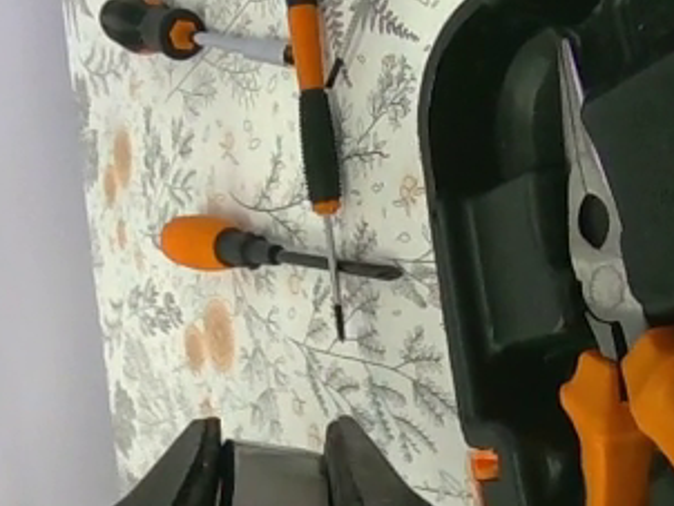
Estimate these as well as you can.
In camera coordinates, the surface at (5, 130) has a depth of 0.714 m.
The surface at (630, 157) sits 0.182 m from the camera.
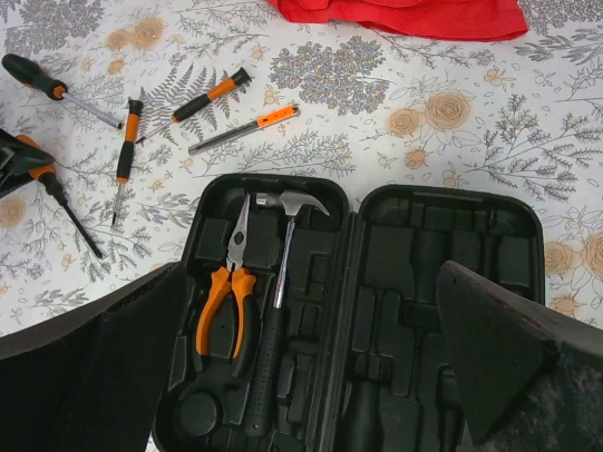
In camera coordinates, the surface at (455, 243) has a depth of 0.349 m.
The surface at (402, 354) sits 0.339 m from the camera.
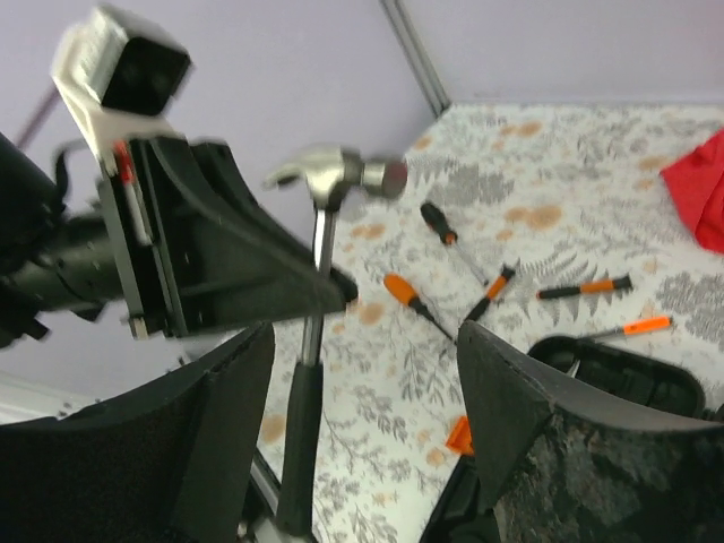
In camera coordinates, the surface at (597, 95) has a depth of 0.678 m.
The surface at (144, 322) sits 0.205 m from the camera.
